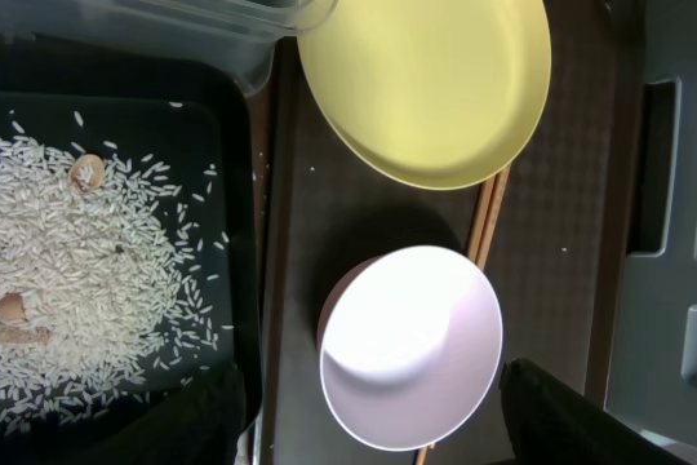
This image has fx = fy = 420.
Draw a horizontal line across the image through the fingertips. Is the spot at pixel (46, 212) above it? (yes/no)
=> Yes.
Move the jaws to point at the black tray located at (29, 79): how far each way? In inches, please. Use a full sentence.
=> The lateral and vertical move bringing the gripper in line with the black tray is 6.1 in left and 2.1 in up.
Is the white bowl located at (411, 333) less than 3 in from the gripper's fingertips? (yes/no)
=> no
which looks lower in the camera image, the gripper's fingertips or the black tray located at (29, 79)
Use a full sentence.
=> The gripper's fingertips are lower in the camera image.
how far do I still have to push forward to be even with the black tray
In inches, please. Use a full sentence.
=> Depth-wise, along the approach, the black tray lies in front of the fingers by 5.0 in.
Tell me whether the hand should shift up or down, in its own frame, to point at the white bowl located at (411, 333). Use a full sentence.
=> In the gripper's own frame, the vertical direction toward the white bowl located at (411, 333) is down.
